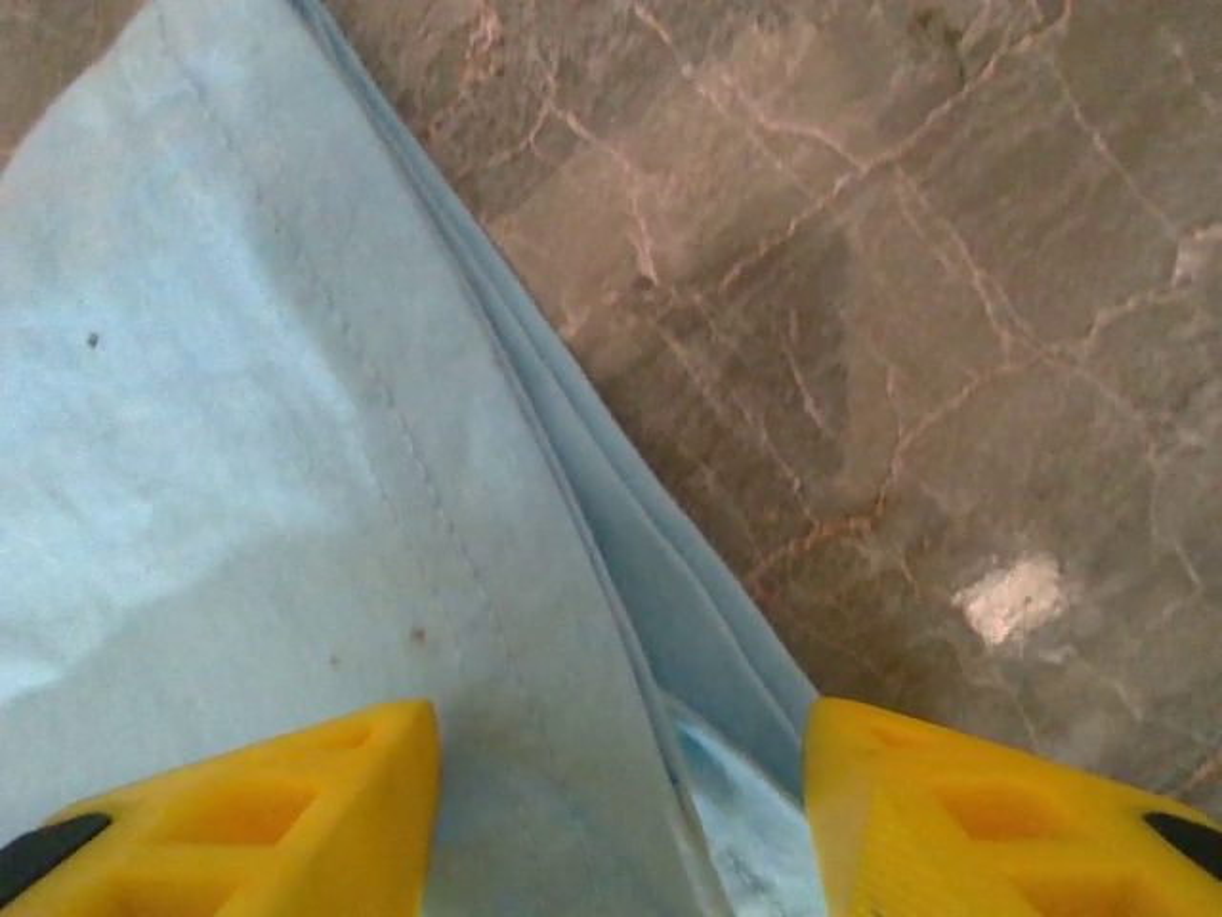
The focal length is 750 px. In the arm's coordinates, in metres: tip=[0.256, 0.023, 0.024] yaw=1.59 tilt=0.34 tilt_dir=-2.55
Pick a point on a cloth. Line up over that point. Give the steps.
Cloth: pixel (316, 478)
Spot straight below the gripper: (629, 712)
Gap right in the image ≈ -0.044 m
Gap up in the image ≈ 0.030 m
Image right, in the arm's axes = (cos(yaw), sin(yaw)) = (cos(1.59), sin(1.59)) = (-0.019, 1.000)
Image up, in the arm's axes = (-sin(yaw), cos(yaw)) = (-1.000, -0.019)
Move = gap right × image right + gap up × image up = -0.044 × (-0.019, 1.000) + 0.030 × (-1.000, -0.019) = (-0.029, -0.045) m
New position = tip + move = (0.256, 0.023) + (-0.029, -0.045) = (0.227, -0.022) m
Distance to move = √((-0.029)² + (-0.045)²) = 0.054 m
Lined up to begin with (within 0.02 m)? 0.054 ≥ 0.02, so no
